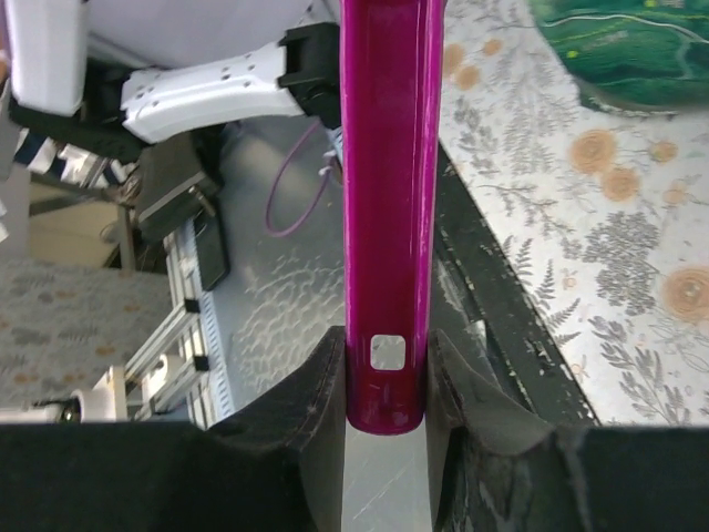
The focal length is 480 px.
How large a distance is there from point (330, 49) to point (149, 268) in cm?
244.5

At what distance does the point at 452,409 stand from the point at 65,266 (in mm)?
2529

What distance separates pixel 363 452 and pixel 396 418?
0.43 meters

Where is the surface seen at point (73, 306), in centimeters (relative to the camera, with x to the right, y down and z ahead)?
(-119.7, 17.4, 213.6)

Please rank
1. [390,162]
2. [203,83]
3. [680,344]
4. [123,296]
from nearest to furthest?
[390,162] < [680,344] < [203,83] < [123,296]

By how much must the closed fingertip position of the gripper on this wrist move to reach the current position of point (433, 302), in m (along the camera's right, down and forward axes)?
(0.071, 0.017, 0.341)

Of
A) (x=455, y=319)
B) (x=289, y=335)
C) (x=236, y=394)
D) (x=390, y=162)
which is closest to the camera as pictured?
(x=390, y=162)

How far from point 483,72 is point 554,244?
0.21 metres

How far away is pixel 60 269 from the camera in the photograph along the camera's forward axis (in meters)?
2.22

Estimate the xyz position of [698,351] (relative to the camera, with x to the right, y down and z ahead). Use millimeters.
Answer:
(247, 62, 323)

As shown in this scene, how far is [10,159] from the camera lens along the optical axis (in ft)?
2.31

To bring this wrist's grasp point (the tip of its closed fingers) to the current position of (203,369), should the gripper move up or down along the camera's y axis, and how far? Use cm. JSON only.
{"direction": "down", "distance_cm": 14.4}

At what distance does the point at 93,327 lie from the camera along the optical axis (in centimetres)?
212.4

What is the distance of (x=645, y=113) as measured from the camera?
0.34 m

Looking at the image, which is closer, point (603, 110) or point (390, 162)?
point (390, 162)

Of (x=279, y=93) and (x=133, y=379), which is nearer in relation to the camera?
(x=279, y=93)

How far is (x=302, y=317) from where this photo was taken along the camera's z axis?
636mm

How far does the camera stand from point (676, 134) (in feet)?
1.17

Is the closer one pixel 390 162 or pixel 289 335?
pixel 390 162

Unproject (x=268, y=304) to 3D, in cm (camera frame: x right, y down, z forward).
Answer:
(-12.1, 5.5, 69.5)

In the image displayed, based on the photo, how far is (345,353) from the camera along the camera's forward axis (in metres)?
0.12

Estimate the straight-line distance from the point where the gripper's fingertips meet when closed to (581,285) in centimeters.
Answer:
30.2

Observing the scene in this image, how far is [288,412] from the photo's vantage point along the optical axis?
3.09 inches

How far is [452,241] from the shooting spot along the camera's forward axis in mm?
489

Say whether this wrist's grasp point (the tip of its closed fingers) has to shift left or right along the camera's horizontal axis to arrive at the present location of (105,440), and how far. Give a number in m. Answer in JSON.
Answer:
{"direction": "left", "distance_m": 0.028}

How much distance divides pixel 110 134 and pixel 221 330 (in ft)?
1.11

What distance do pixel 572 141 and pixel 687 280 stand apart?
0.16 meters
